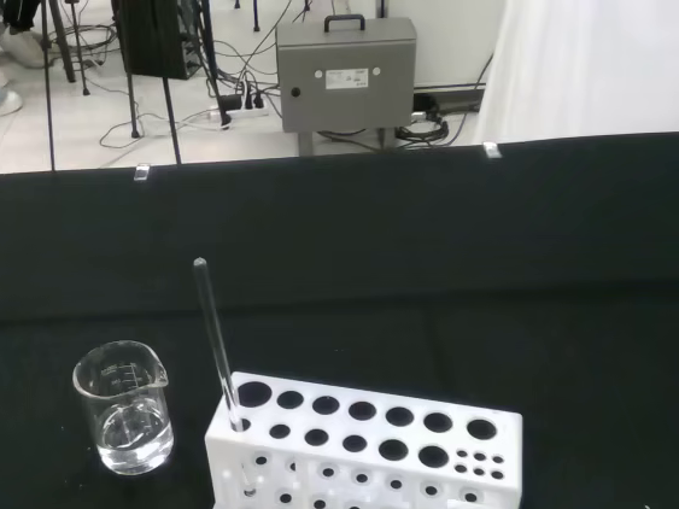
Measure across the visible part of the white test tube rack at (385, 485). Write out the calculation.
Physical size ≈ 22.5 cm
Edge pixels: (209, 459), (518, 505)
Size in the image = sqrt((518 - 209)^2 + (505 - 459)^2) = 312 px
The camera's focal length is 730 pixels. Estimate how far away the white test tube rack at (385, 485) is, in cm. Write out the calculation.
Distance = focal length * physical size / size in the image = 730 * 22.5 / 312 = 52.6 cm
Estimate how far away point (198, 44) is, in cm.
314.1
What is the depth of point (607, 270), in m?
0.829
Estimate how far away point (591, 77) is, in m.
1.544
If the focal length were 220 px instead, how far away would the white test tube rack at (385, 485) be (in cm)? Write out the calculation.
Distance = focal length * physical size / size in the image = 220 * 22.5 / 312 = 15.9 cm
